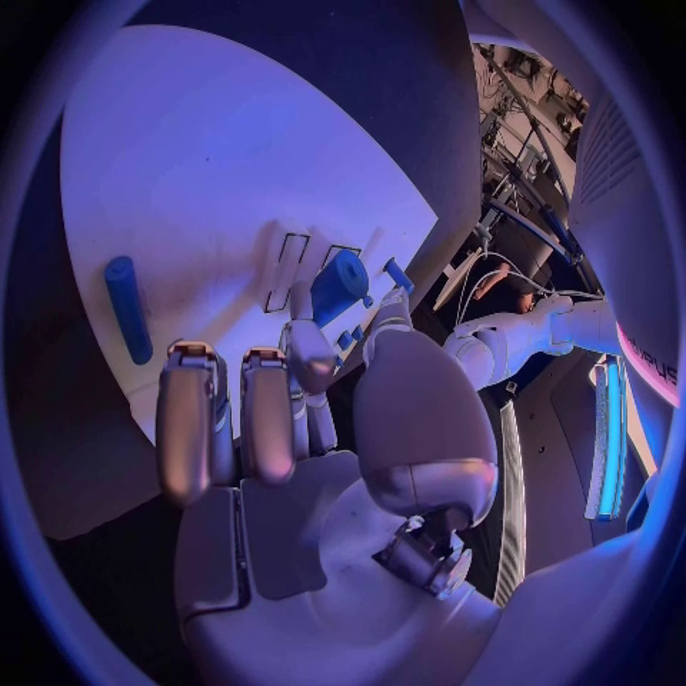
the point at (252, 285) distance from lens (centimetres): 12.3
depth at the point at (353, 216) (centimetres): 14.4
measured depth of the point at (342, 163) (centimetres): 10.3
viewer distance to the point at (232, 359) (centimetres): 15.7
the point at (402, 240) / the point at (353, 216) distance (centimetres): 11.5
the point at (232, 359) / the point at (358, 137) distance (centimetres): 17.0
